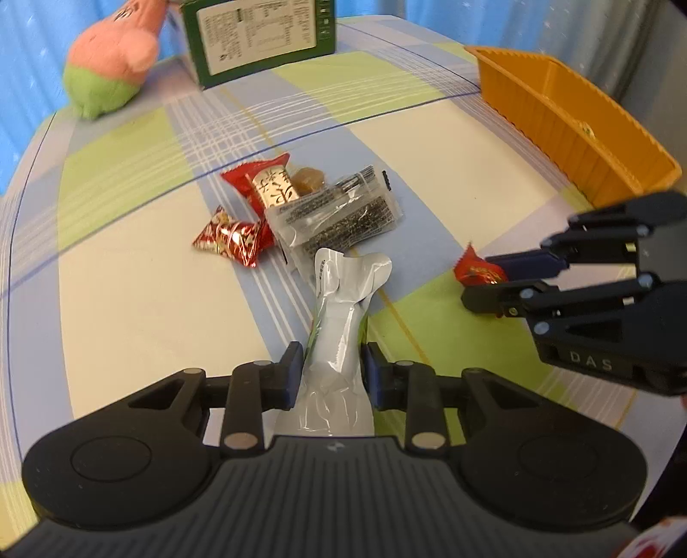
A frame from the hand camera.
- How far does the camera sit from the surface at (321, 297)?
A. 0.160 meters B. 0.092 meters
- A
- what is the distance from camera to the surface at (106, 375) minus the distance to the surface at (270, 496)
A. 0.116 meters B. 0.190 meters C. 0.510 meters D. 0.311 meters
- A
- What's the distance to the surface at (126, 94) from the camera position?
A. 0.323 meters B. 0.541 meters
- A
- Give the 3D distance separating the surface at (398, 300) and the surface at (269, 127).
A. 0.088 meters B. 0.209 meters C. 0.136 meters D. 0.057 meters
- B
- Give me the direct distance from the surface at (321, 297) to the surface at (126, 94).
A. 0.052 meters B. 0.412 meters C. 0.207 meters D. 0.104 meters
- B
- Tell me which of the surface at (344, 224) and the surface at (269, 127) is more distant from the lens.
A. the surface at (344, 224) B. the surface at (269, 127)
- B
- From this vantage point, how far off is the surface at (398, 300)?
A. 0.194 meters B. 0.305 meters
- A
